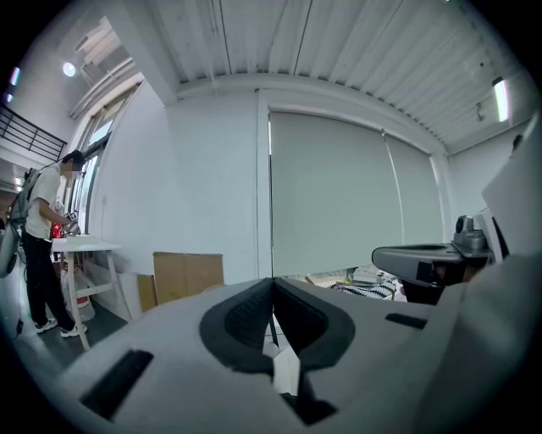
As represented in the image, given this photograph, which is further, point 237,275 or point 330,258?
point 330,258

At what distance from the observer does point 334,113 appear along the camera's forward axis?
47.99 inches

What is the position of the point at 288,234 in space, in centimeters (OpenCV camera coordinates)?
(16.2, 16.3, 114.2)

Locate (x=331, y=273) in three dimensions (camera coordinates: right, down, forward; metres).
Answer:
(0.601, 0.562, 1.127)

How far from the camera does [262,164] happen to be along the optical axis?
99.7cm

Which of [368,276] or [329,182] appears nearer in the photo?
[368,276]

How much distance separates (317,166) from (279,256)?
0.97 metres

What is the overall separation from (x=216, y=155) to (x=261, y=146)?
0.39 m

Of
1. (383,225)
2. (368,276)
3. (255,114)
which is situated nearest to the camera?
(368,276)

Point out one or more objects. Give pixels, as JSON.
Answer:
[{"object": "dark strap", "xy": [306, 406]}]

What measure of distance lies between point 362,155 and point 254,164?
1326 mm

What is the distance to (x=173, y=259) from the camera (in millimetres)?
817

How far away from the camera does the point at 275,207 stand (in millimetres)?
1161

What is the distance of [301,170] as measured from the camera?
1.21 metres

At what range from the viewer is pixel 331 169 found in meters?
1.24

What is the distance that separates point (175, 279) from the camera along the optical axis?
801mm

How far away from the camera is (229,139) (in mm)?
1005

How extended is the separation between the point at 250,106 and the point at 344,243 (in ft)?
5.58
